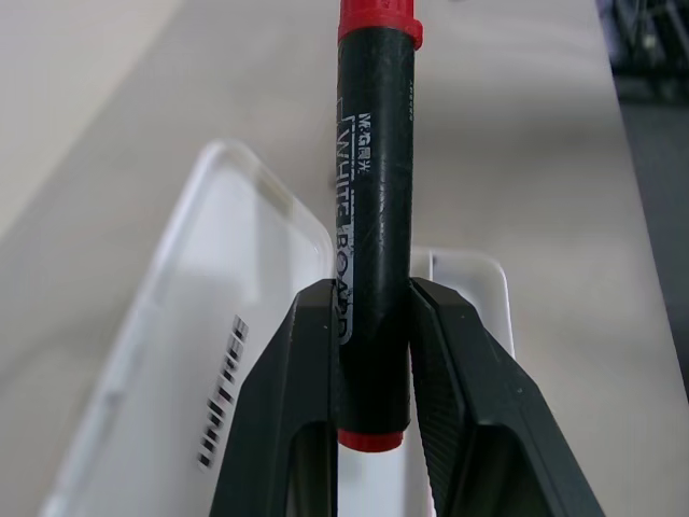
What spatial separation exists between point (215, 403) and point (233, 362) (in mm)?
13

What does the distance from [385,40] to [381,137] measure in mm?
21

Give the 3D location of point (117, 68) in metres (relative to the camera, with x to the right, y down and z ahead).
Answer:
(-0.195, -0.166, 0.363)

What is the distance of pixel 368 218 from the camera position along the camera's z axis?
0.092m

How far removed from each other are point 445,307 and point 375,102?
4.6 centimetres

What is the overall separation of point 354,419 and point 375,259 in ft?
0.116

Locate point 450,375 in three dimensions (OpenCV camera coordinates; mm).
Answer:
(16, 18, 65)

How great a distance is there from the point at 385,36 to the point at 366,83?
11 millimetres

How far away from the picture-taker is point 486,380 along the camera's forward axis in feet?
0.208

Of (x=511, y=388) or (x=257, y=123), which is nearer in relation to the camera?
(x=511, y=388)

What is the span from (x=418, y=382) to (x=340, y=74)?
6.9cm

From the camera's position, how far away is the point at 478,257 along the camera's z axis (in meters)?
0.220

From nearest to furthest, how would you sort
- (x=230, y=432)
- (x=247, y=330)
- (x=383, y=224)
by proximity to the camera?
(x=230, y=432)
(x=383, y=224)
(x=247, y=330)

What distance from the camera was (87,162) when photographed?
0.305 metres

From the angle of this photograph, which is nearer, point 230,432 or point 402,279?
point 230,432

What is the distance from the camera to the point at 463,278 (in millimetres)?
217

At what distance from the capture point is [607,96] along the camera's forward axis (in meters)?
0.298

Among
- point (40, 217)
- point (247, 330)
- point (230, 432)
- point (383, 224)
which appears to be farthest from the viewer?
point (40, 217)

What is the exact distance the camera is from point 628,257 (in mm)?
228

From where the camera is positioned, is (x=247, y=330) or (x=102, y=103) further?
(x=102, y=103)

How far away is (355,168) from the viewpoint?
92mm

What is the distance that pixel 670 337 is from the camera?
19.5 cm

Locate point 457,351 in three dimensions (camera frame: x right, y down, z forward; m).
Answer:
(0.018, 0.015, 0.068)
